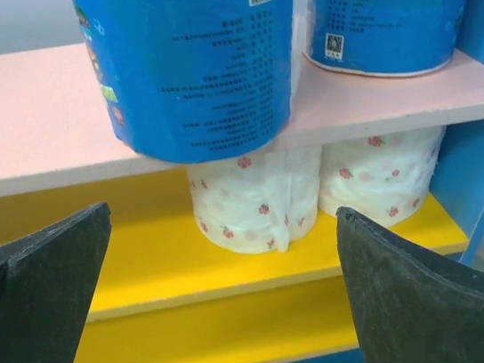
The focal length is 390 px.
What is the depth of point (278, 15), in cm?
17.2
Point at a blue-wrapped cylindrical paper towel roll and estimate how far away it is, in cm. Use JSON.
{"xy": [184, 13], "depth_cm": 15.3}
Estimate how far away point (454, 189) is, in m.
0.32
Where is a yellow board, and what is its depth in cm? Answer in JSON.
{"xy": [168, 270], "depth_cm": 30.7}
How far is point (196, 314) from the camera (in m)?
0.42
